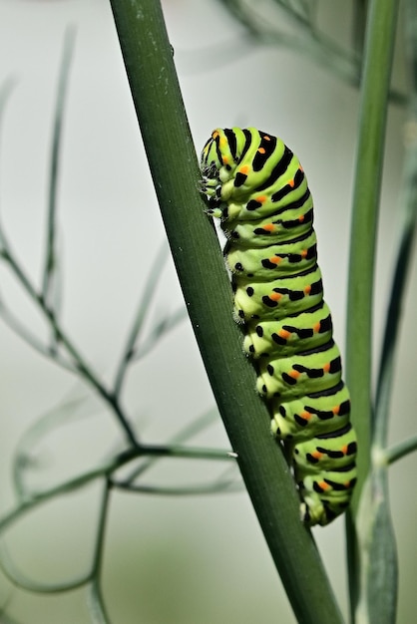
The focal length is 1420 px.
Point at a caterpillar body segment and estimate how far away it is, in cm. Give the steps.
Location: (284, 310)
Edge pixels: (236, 128), (332, 519)
Apparent size = √((332 - 236)² + (519 - 128)²) = 403 px
Actual size ≈ 4.0 cm
Depth = focal length × actual size / apparent size = 1420 × 4.0 / 403 = 14.1 cm
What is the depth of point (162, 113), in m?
0.111
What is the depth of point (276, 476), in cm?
12.1
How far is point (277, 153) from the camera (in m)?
0.141
